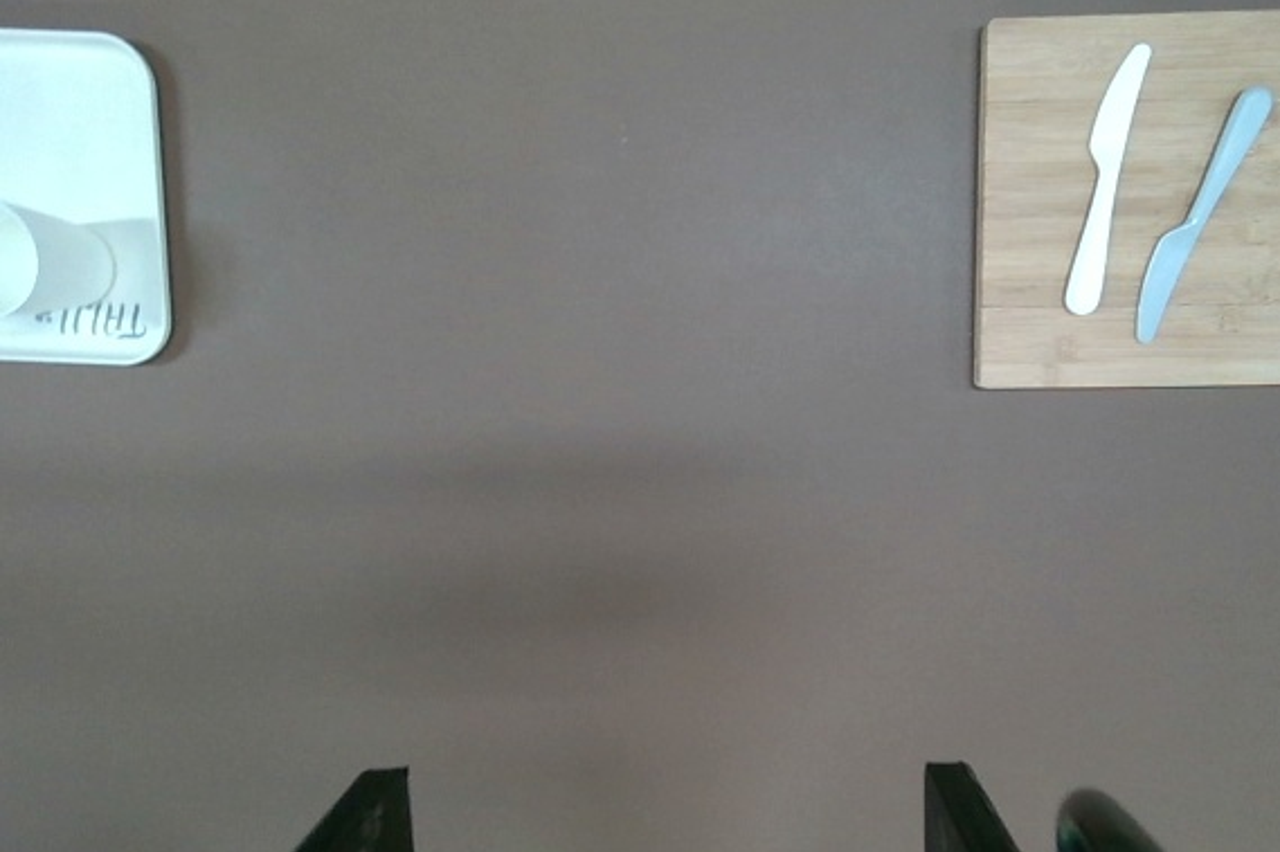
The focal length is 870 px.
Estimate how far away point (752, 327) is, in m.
0.60
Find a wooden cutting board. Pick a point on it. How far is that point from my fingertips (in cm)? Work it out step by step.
Where the fingertips would meet: pixel (667, 778), depth ≈ 16.4 cm
Wooden cutting board: pixel (1267, 311), depth ≈ 58.2 cm
Ahead = object depth - fingertip depth = 58.2 - 16.4 = 41.8 cm
Right of the fingertips ≈ 37.7 cm
Down from the fingertips ≈ -16.2 cm
Distance = √(ahead² + right² + down²) = √(41.8² + 37.7² + (-16.2)²) = 58.6 cm
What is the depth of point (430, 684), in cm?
65.0
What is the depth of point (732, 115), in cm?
58.2
